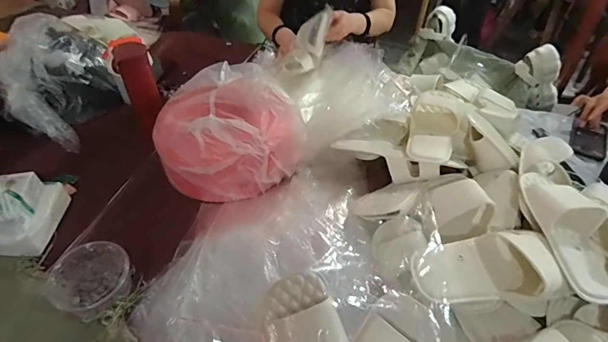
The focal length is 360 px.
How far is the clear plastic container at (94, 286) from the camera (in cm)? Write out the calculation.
Edges: (47, 280), (130, 280)
Physical span ~ 13.5 cm
Span in pixels = 130 - 47 = 83 px
Distance = focal length * physical span / span in pixels = 360 * 13.5 / 83 = 58.6 cm
